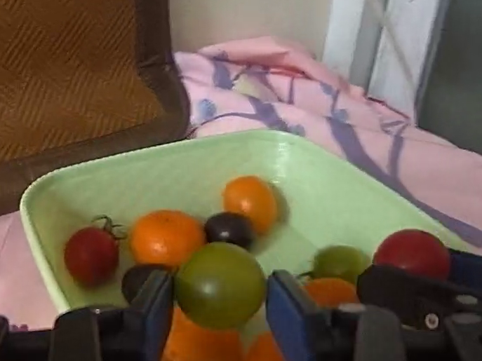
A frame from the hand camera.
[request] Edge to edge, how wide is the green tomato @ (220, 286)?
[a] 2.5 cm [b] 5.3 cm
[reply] [a] 2.5 cm
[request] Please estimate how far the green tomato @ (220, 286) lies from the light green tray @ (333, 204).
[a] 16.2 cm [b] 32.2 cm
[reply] [a] 16.2 cm
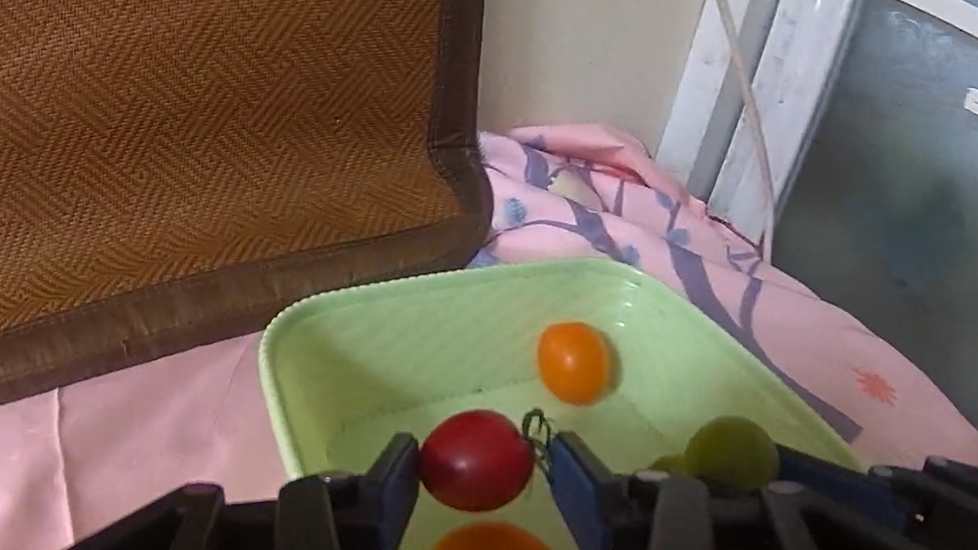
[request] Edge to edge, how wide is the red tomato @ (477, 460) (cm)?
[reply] 2.5 cm
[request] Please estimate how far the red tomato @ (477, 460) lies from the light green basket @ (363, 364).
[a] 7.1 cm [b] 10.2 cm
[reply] [b] 10.2 cm
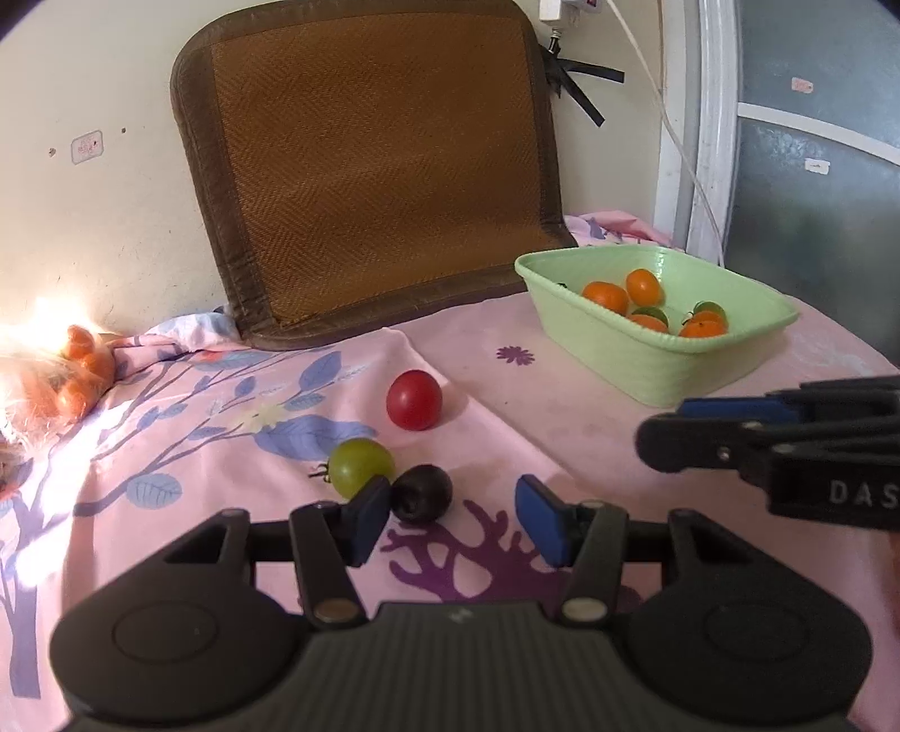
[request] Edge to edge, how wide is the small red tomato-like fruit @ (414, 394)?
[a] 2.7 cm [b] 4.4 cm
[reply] [a] 2.7 cm
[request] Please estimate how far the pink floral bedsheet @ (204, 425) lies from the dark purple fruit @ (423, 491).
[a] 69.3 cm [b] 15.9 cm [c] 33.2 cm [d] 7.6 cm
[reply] [b] 15.9 cm
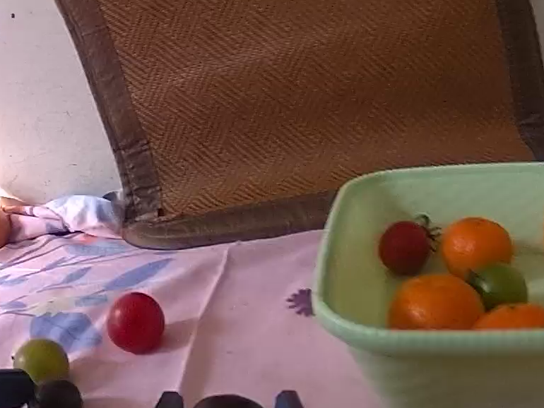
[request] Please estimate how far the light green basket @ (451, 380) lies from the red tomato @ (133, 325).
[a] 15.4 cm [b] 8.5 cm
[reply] [a] 15.4 cm
